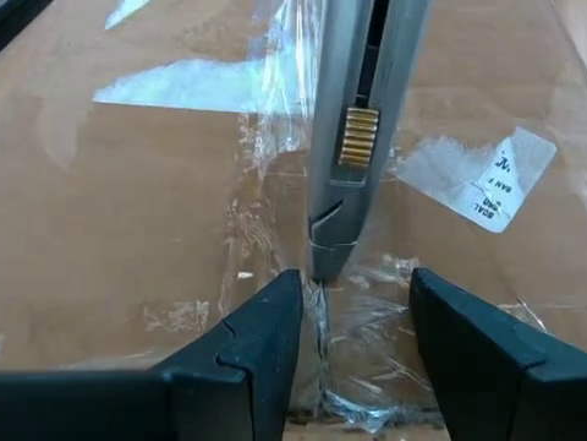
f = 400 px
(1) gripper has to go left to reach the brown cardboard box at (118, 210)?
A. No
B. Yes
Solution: B.
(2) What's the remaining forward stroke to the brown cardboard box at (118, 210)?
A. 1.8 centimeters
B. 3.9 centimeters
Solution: B.
